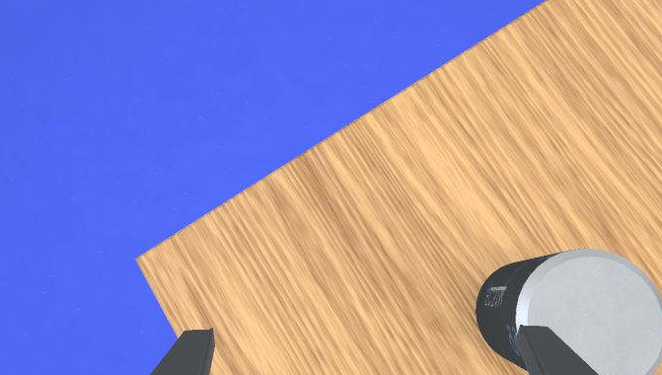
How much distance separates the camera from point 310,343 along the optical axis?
37.1cm

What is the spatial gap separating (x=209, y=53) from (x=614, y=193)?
1.027 metres

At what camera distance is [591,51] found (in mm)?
389

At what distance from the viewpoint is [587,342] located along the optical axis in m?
0.241

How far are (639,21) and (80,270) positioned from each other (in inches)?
44.21

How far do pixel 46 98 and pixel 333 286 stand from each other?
1.122 m

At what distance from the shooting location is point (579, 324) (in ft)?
0.795

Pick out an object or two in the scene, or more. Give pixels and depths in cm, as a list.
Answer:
- can (580, 312): 24.3 cm

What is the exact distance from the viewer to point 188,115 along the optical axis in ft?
3.986

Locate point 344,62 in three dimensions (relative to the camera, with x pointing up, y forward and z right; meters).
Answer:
(0.270, 1.203, 0.030)

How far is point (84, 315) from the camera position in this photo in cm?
115.5

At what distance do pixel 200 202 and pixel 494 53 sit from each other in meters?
0.883

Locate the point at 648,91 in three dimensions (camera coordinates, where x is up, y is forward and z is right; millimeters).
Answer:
(66, 380, 218)

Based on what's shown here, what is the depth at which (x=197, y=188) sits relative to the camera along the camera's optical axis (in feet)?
3.879

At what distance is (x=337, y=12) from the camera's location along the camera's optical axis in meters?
1.226
